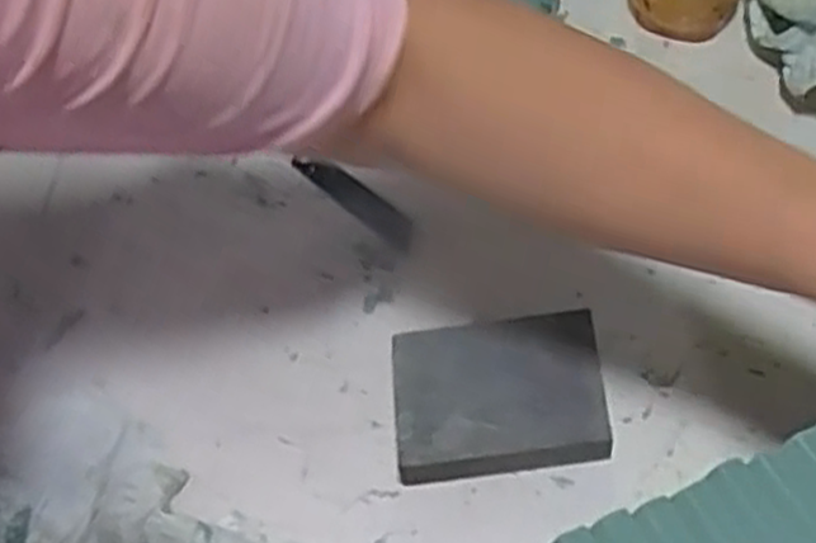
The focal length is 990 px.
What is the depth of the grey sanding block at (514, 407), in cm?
47.1
